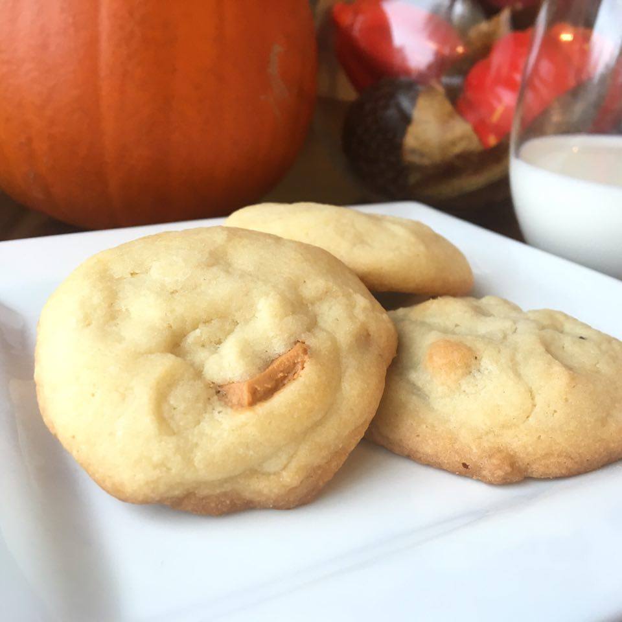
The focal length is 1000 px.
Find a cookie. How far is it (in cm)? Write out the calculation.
Pixel: (211, 369)
Opposite edges: (35, 372), (387, 364)
Size in pixels = √((387 - 35)² + (372 - 364)²) = 352 px
Real size ≈ 7.2 cm
Distance = focal length × real size / size in pixels = 1000 × 7.2 / 352 = 20.5 cm
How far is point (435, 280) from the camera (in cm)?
25.0
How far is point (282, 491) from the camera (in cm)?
19.8
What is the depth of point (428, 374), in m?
0.22
